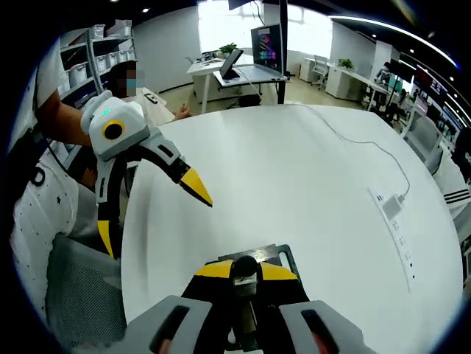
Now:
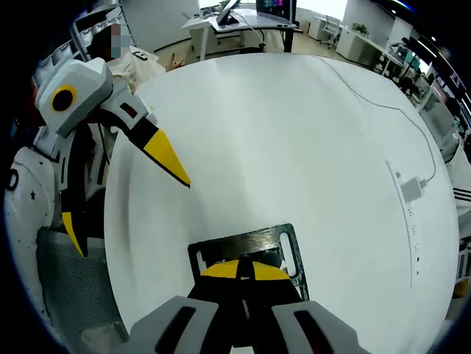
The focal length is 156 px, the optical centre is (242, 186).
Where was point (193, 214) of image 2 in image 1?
[207, 236]
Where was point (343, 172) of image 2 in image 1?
[325, 201]
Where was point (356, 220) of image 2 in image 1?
[340, 237]
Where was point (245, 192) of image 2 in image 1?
[248, 220]
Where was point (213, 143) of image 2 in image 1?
[222, 183]
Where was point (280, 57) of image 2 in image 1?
[274, 110]
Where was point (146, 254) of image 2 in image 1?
[161, 267]
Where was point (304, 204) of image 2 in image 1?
[294, 227]
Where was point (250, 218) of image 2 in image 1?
[252, 239]
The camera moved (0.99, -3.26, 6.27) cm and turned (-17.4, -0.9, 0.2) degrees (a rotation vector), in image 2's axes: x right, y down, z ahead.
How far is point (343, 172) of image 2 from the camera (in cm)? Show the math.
Same point in image 1: (325, 201)
Lens distortion: too large to triangulate
Depth ≈ 21.4 cm
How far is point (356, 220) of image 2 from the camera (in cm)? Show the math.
Same point in image 1: (340, 237)
Lens distortion: too large to triangulate
Depth ≈ 18.6 cm
